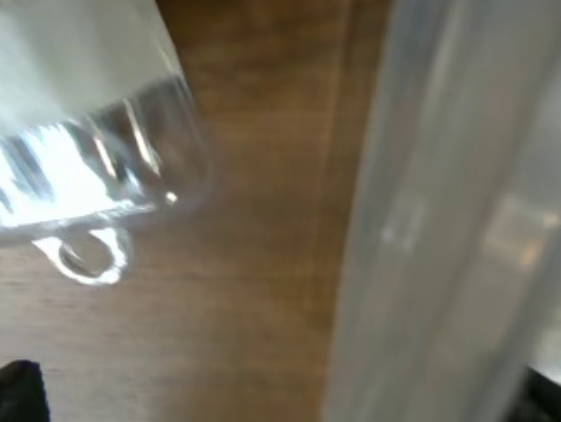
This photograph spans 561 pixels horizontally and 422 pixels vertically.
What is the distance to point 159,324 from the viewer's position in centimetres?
17.0

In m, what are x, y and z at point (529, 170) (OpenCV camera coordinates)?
(0.058, -0.010, 0.132)

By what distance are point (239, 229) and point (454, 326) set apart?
68mm

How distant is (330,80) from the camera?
4.83 inches

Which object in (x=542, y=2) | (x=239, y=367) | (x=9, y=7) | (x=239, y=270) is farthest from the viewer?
(x=239, y=367)

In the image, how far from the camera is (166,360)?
179 millimetres

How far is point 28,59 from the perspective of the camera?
8.8 cm

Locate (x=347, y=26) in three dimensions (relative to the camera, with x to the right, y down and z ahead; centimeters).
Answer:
(1.4, -3.8, 11.6)

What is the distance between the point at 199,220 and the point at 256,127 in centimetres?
3.2

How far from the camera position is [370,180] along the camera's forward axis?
0.14 m

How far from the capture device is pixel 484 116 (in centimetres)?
12.5

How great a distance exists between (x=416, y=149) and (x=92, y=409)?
145mm

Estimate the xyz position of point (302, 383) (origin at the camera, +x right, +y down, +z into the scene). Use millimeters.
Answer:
(7, 54, 180)

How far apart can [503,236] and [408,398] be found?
2.63 inches

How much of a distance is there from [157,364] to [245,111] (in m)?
0.09

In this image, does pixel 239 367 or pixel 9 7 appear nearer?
pixel 9 7

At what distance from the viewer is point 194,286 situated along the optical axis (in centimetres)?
16.0

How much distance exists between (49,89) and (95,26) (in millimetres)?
13

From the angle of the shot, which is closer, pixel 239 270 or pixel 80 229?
pixel 80 229

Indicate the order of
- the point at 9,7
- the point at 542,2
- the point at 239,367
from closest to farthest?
the point at 9,7 → the point at 542,2 → the point at 239,367

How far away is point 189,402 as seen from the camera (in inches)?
7.50

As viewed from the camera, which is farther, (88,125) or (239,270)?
(239,270)

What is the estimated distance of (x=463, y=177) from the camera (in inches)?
5.27
